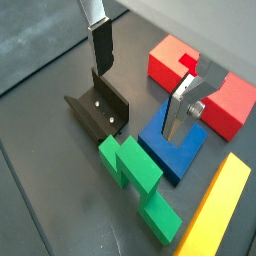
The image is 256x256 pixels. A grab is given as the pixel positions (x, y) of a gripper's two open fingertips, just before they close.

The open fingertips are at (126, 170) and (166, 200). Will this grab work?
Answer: No

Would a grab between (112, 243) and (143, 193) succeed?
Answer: No

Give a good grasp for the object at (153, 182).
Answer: [[121, 195], [152, 156]]

